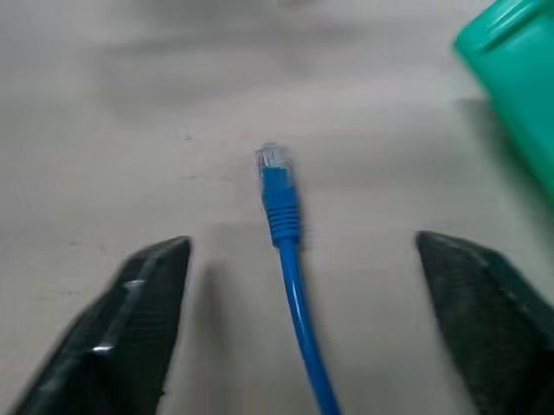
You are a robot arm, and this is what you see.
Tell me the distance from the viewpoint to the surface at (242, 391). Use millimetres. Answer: 88 mm
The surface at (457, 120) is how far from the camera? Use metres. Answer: 0.143 m
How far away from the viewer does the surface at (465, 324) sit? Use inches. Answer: 3.0 in
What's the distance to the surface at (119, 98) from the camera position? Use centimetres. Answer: 14.7 cm
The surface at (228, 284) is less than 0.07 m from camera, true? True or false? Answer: false
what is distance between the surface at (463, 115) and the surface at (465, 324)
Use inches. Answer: 4.1 in
